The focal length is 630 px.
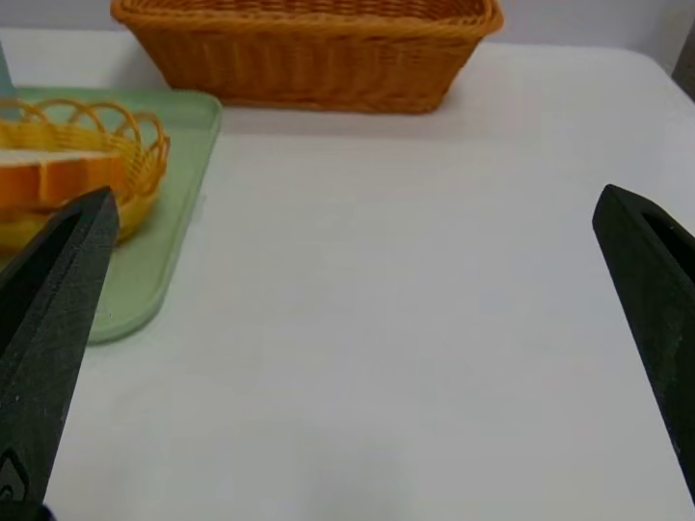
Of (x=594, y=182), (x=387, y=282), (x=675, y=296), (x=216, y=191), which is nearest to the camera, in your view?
(x=675, y=296)

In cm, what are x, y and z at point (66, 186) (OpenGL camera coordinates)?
(-13.8, 3.7, -29.7)

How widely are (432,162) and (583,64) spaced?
254 mm

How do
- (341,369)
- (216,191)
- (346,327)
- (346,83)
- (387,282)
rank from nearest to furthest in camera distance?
(341,369) → (346,327) → (387,282) → (216,191) → (346,83)

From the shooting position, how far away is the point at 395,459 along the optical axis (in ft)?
0.893

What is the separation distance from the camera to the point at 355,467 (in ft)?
0.880

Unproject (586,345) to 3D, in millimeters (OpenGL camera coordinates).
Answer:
(120, -43, -329)

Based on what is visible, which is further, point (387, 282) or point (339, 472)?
point (387, 282)

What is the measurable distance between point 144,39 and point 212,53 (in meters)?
0.051

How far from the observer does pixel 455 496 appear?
26.1cm

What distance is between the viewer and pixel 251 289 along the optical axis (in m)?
0.343

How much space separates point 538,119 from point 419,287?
0.234m

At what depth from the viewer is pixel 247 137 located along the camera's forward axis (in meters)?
0.465

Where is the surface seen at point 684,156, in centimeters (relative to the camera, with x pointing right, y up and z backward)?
(25.0, 7.8, -48.1)

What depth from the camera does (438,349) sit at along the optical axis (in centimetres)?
32.1

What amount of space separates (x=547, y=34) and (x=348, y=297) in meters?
0.432

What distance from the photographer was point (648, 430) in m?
0.292

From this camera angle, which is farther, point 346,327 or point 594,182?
point 594,182

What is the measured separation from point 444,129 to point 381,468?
0.300 meters

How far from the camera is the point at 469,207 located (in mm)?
415

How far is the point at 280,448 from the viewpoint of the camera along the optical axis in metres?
0.272

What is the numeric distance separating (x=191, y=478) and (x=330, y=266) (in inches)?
5.76

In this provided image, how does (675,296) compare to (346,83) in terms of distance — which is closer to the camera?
(675,296)
